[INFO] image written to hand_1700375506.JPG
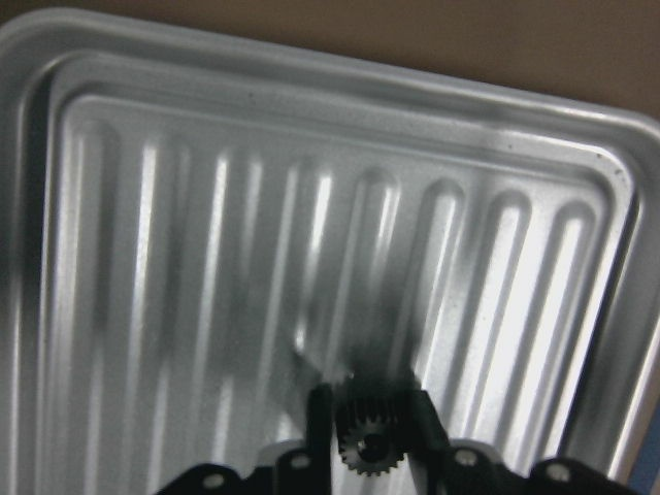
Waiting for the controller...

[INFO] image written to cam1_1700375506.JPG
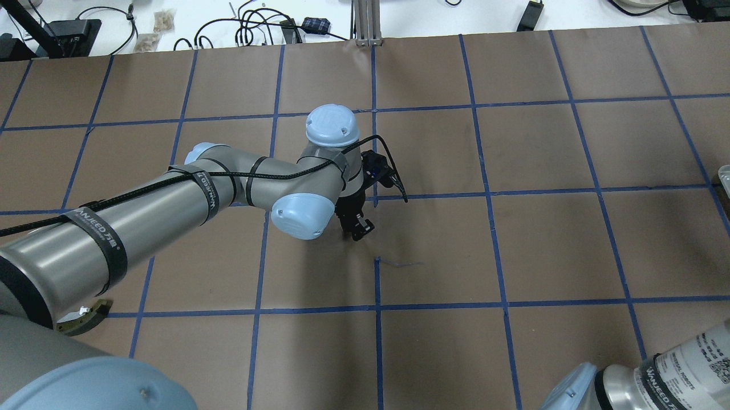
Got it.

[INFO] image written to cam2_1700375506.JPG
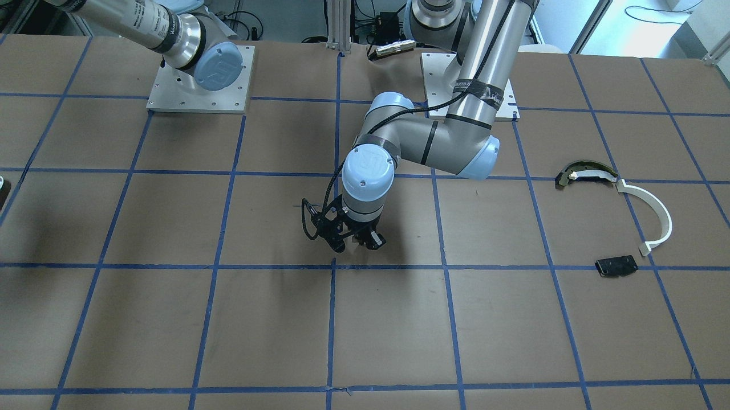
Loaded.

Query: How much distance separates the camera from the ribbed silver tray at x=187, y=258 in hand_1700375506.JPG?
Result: 14.3 centimeters or so.
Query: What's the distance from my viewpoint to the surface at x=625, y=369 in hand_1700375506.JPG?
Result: The camera is 15.0 centimeters from the surface at x=625, y=369 in hand_1700375506.JPG.
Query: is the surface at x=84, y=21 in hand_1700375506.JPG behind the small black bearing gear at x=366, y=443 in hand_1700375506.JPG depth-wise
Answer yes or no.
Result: no
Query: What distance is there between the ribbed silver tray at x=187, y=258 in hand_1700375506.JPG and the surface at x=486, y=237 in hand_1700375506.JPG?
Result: About 9.0 centimeters, straight-line.
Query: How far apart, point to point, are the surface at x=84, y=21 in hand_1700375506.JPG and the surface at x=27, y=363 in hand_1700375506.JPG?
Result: Around 10.2 centimeters, point to point.
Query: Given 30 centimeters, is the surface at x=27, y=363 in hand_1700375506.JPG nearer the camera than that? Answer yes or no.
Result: yes
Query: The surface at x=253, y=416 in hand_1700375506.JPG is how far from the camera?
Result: About 15.4 centimeters.
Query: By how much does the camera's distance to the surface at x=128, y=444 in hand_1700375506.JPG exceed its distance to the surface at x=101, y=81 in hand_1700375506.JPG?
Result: Estimated 2.4 centimeters.
